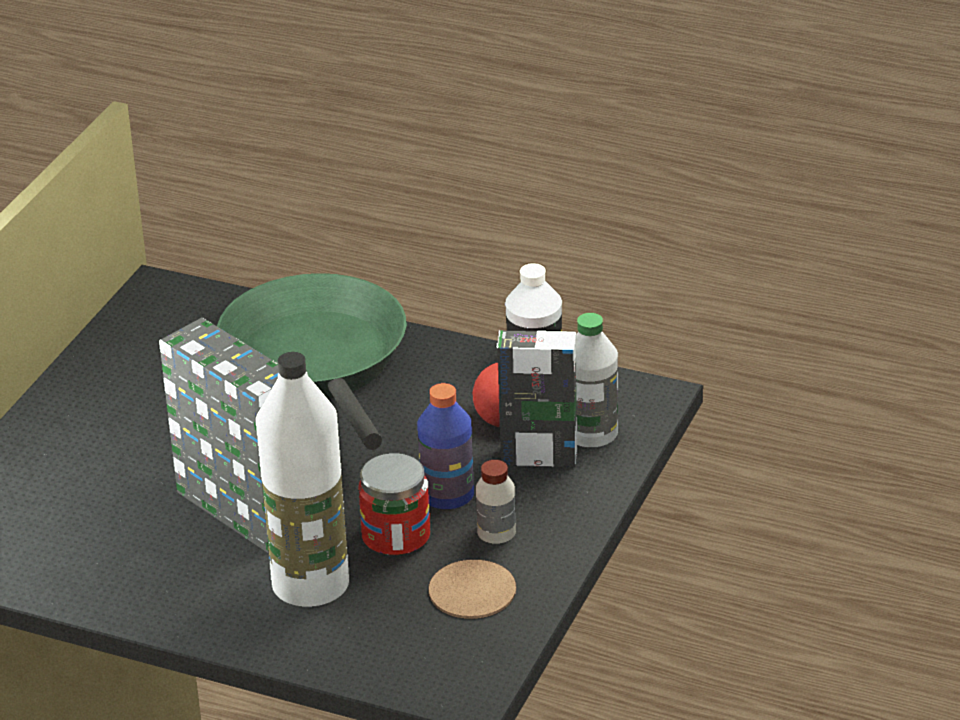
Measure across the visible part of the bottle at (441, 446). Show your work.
Real size ≈ 6.0 cm
Edges: (419, 447), (471, 445)
Apparent size = √((471 − 419)² + (447 − 445)²) = 52 px
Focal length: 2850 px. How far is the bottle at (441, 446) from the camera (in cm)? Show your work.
Depth = focal length × real size ÷ apparent size = 2850 × 6.0 ÷ 52 = 328.8 cm
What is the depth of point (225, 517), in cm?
333.2
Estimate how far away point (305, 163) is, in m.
5.792
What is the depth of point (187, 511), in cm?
336.4
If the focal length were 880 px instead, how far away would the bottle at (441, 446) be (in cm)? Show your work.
Depth = focal length × real size ÷ apparent size = 880 × 6.0 ÷ 52 = 101.5 cm
